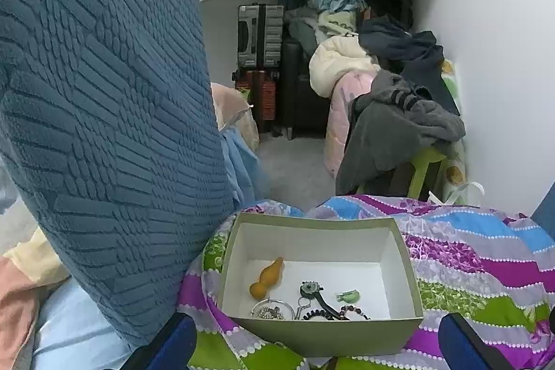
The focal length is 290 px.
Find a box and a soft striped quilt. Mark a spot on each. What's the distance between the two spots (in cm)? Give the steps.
Box: at (323, 335), depth ≈ 32.7 cm
Soft striped quilt: at (489, 252), depth ≈ 55.2 cm
Gap in the image plane ≈ 37.4 cm
Depth gap = 55.2 - 32.7 = 22.5 cm
Straight-line distance = √(gap in the image plane² + depth gap²) = √(37.4² + 22.5²) = 43.6 cm
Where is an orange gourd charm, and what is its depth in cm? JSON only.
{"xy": [268, 277], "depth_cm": 45.0}
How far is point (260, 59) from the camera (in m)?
1.460
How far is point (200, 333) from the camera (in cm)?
28.0
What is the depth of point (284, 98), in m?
1.596
